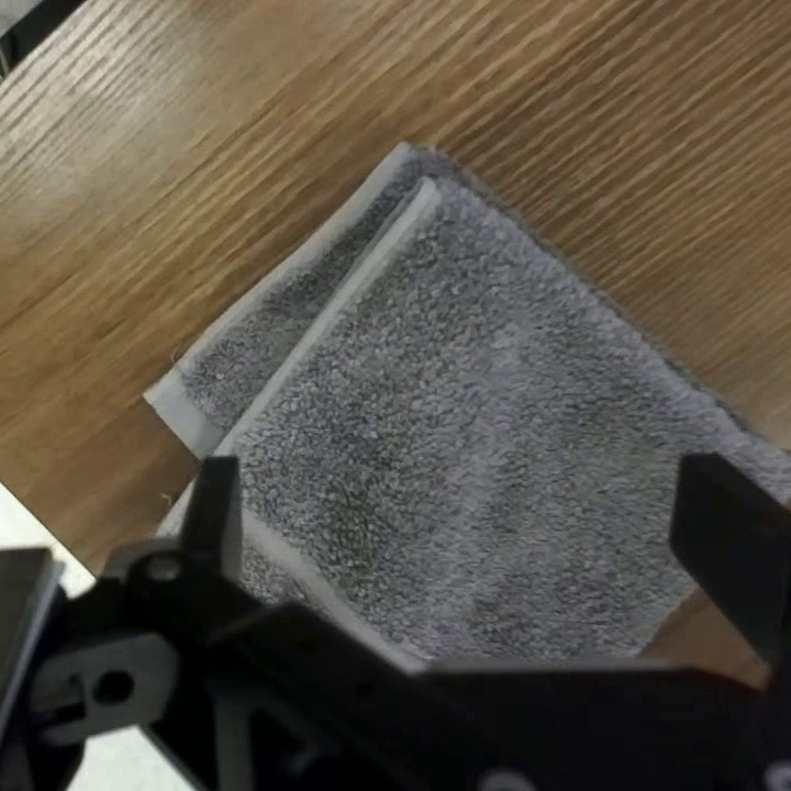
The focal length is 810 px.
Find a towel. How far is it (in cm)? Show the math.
Pixel: (479, 385)
Edges: (250, 290), (655, 635)
Apparent size = sqrt((655 - 250)^2 + (635 - 290)^2) = 532 px
Actual size ≈ 17.1 cm
Distance from the camera = focal length * actual size / apparent size = 810 * 17.1 / 532 = 26.0 cm
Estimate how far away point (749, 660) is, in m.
0.296
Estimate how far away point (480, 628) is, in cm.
25.6
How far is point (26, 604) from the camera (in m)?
0.103
